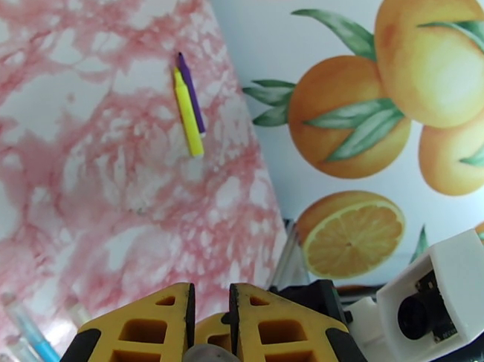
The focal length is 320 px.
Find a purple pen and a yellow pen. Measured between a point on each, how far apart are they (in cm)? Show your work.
Purple pen: at (185, 71), depth ~ 42.1 cm
Yellow pen: at (186, 112), depth ~ 40.7 cm
Difference across the image ~ 5.7 cm
Depth difference = 42.1 - 40.7 = 1.4 cm
Total distance = sqrt(difference across the image**2 + depth difference**2) = sqrt(5.7**2 + 1.4**2) = 5.9 cm
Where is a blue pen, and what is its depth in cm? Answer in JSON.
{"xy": [15, 311], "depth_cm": 17.2}
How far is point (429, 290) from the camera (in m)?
0.074
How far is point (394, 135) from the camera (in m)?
0.567
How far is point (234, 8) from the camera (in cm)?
60.9
